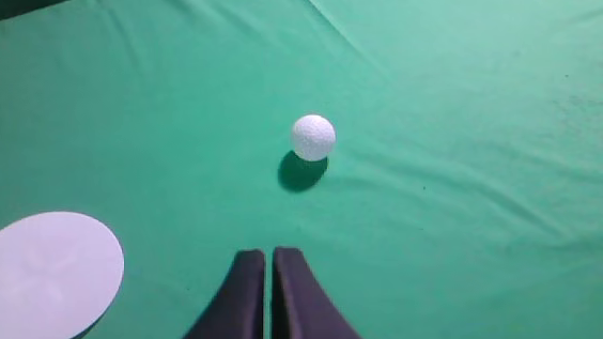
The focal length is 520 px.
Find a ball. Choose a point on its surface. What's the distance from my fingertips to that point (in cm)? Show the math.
Where the fingertips would meet: at (270, 289), depth ≈ 12.0 cm
Ball: at (314, 137), depth ≈ 43.9 cm
Ahead = object depth − fingertip depth = 43.9 − 12.0 = 31.9 cm
Right of the fingertips ≈ 4.3 cm
Down from the fingertips ≈ -4.3 cm
Distance = √(ahead² + right² + down²) = √(31.9² + 4.3² + (-4.3)²) = 32.5 cm
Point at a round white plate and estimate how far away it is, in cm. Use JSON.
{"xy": [45, 276], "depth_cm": 40.4}
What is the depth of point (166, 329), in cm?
37.4
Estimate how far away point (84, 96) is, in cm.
55.5
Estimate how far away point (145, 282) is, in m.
0.40
